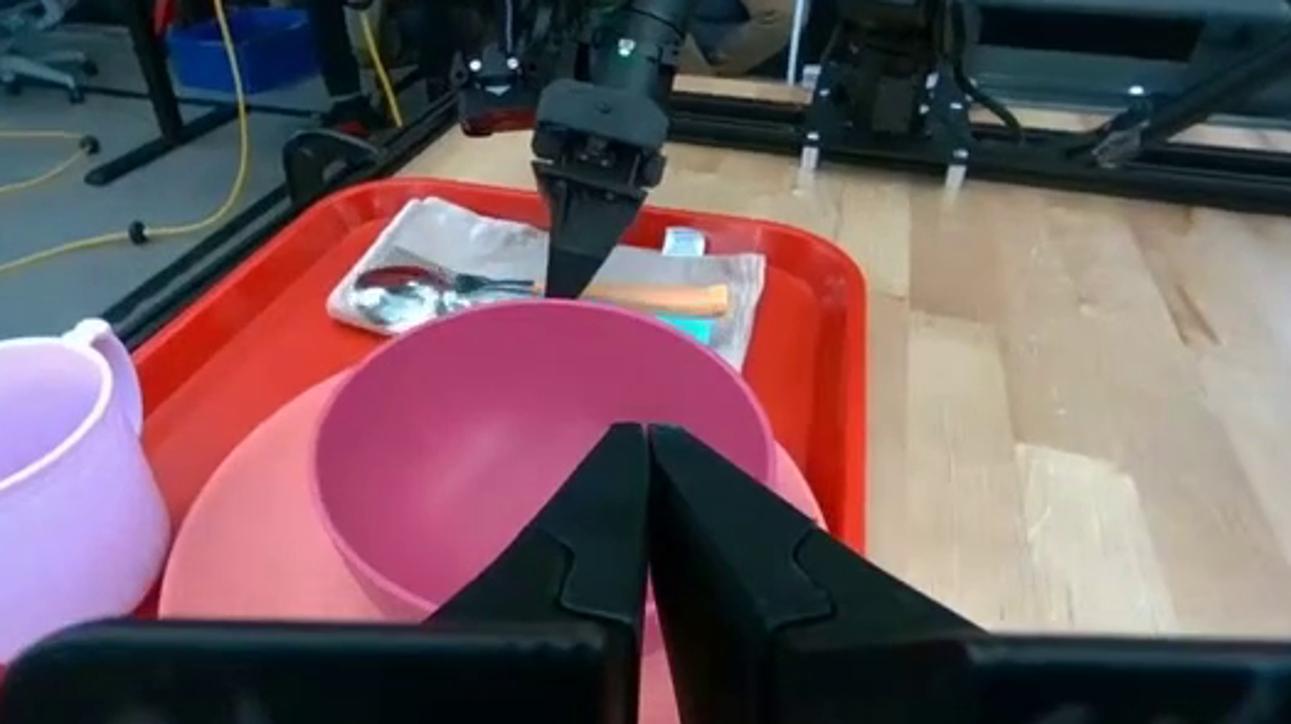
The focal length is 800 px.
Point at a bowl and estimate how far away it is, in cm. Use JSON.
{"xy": [474, 410], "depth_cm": 31.8}
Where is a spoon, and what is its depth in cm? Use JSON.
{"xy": [402, 294], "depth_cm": 46.1}
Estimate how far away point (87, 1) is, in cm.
365.1
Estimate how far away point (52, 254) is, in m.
2.361
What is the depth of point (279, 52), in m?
3.201
